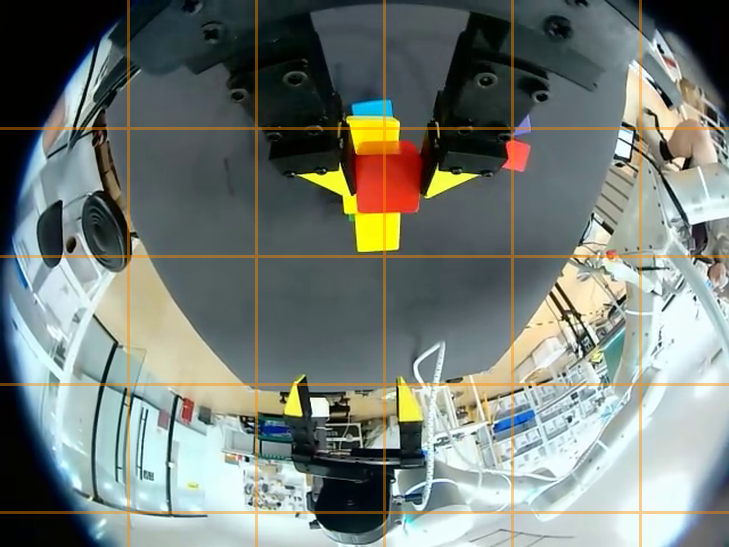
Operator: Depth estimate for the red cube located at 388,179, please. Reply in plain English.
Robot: Somewhere near 97 mm.
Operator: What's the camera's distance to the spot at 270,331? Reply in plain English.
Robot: The depth is 368 mm.
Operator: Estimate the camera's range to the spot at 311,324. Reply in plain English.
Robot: Its depth is about 365 mm.
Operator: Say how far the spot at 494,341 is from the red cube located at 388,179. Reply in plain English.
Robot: Straight line: 494 mm.
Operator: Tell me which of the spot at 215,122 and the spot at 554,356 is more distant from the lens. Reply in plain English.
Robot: That would be the spot at 554,356.
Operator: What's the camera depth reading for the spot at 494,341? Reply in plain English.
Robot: It's about 484 mm away.
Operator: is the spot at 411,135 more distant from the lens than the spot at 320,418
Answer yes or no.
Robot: no
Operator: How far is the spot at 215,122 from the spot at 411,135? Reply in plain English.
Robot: ~189 mm
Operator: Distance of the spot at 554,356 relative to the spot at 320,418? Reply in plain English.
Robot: Approximately 2799 mm.
